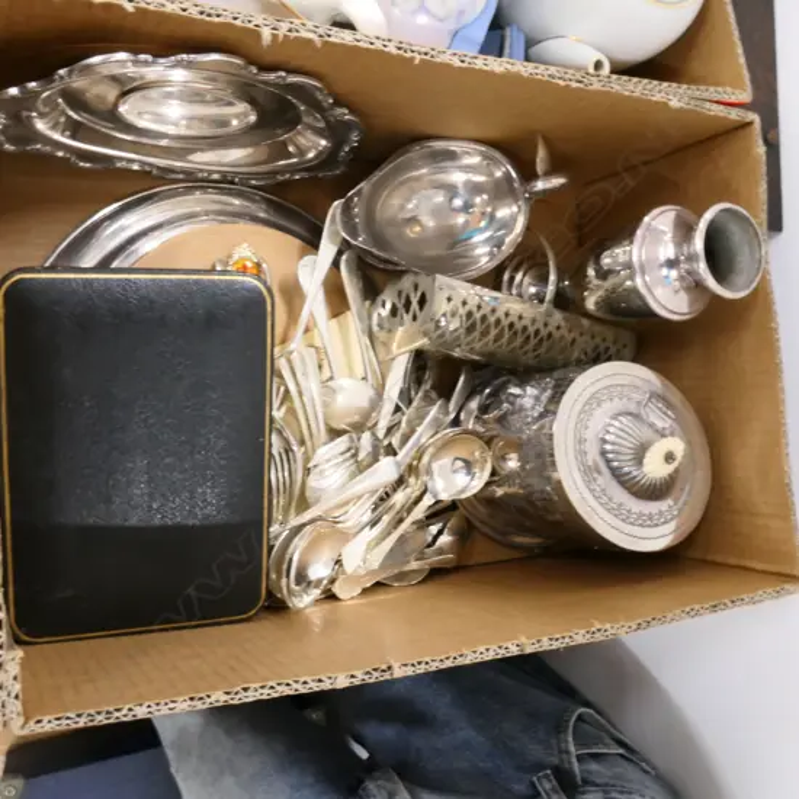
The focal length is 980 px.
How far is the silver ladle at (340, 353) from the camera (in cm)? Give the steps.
Edge pixels: (315, 255), (348, 431)
Real size across the line of sight ≈ 13.1 cm
Apparent size = √((348 - 315)² + (431 - 255)²) = 179 px
Distance = focal length · real size / apparent size = 980 · 13.1 / 179 = 71.7 cm
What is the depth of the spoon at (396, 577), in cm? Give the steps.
Edge pixels: (331, 588), (454, 563)
Real size across the line of sight ≈ 9.9 cm
Apparent size = √((454 - 331)² + (588 - 563)²) = 126 px
Distance = focal length · real size / apparent size = 980 · 9.9 / 126 = 77.0 cm
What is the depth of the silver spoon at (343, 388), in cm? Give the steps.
Edge pixels: (315, 255), (347, 431)
Real size across the line of sight ≈ 13.1 cm
Apparent size = √((347 - 315)² + (431 - 255)²) = 179 px
Distance = focal length · real size / apparent size = 980 · 13.1 / 179 = 71.7 cm
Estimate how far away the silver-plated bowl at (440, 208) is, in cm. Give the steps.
Edge pixels: (341, 234), (566, 176)
Real size across the line of sight ≈ 17.5 cm
Apparent size = √((566 - 341)² + (234 - 176)²) = 232 px
Distance = focal length · real size / apparent size = 980 · 17.5 / 232 = 73.9 cm
